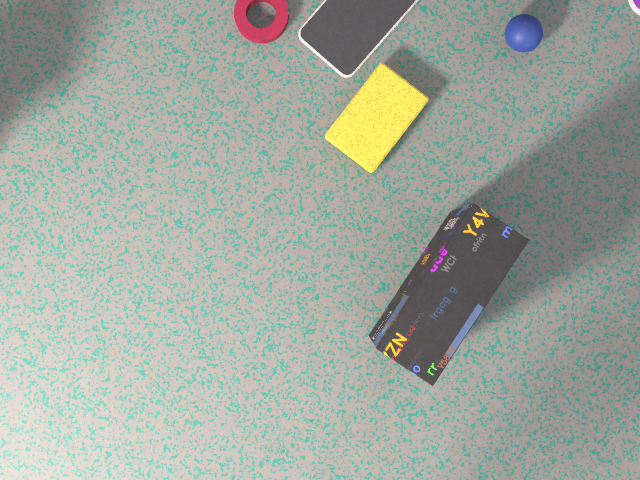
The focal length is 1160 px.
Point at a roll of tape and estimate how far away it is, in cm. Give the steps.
Location: (261, 32)
Edge pixels: (235, 22), (287, 22)
Span in the image = 287 - 235 = 52 px
Actual span ~ 5.5 cm
Distance from the camera = focal length * actual span / span in the image = 1160 * 5.5 / 52 = 122.7 cm
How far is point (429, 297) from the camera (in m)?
1.041
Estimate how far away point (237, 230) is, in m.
1.230
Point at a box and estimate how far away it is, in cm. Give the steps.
Location: (447, 291)
Edge pixels: (398, 363), (494, 218)
Span in the image = sqrt((494 - 398)**2 + (363 - 218)**2) = 174 px
Actual span ~ 15.7 cm
Distance from the camera = focal length * actual span / span in the image = 1160 * 15.7 / 174 = 104.7 cm
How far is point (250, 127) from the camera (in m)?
1.232
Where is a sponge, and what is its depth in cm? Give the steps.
Location: (376, 118)
Edge pixels: (347, 156), (405, 80)
Span in the image = sqrt((405 - 347)**2 + (156 - 80)**2) = 96 px
Actual span ~ 10.0 cm
Distance from the camera = focal length * actual span / span in the image = 1160 * 10.0 / 96 = 120.8 cm
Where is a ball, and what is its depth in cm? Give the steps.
Location: (523, 33)
Edge pixels: (505, 33), (542, 33)
Span in the image = 542 - 505 = 37 px
Actual span ~ 3.8 cm
Distance from the camera = focal length * actual span / span in the image = 1160 * 3.8 / 37 = 119.1 cm
